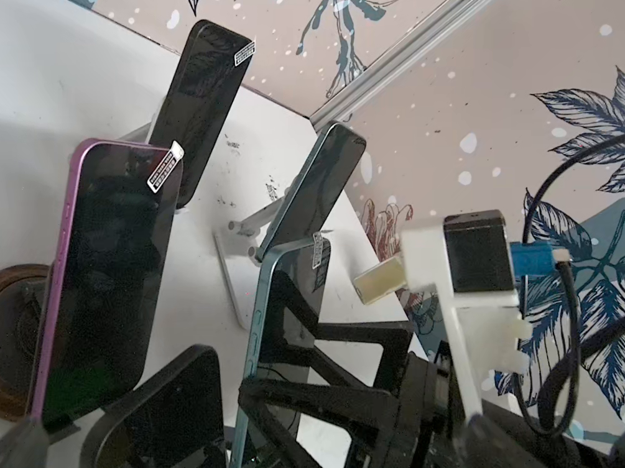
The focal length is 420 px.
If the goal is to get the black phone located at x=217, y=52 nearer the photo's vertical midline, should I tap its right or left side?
left
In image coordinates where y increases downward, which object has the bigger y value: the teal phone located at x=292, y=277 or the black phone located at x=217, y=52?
the teal phone
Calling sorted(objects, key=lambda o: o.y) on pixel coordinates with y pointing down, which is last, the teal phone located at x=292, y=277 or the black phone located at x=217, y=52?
the teal phone
